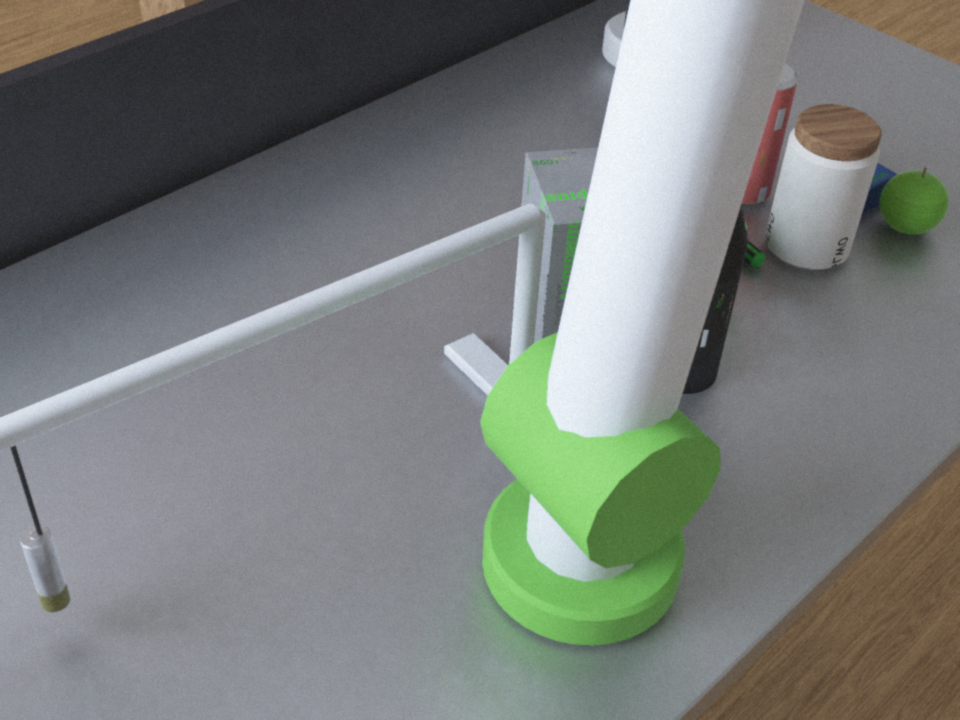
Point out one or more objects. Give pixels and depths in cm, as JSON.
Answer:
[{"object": "battery", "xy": [45, 569], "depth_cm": 76.1}]

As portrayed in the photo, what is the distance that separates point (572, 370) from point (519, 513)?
0.575ft

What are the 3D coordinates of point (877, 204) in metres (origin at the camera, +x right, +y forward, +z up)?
(0.390, 1.215, 0.153)

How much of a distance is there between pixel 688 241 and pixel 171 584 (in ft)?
1.43

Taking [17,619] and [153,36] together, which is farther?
[153,36]

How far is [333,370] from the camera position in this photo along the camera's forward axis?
39.80 inches

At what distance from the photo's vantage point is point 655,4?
0.58 meters

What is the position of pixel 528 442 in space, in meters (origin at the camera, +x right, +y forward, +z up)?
(0.030, 0.763, -0.051)

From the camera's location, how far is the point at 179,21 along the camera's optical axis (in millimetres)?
1090

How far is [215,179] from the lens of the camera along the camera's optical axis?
1203 mm

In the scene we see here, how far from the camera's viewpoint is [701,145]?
609mm

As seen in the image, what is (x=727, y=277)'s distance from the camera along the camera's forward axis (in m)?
0.93

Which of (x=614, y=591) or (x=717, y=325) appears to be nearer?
(x=614, y=591)

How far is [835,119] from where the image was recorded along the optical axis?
1077 millimetres

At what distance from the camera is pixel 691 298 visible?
67.5cm

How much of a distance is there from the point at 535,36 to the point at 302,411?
25.95 inches

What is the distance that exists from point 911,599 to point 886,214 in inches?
39.33

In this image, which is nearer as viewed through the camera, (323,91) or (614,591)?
(614,591)
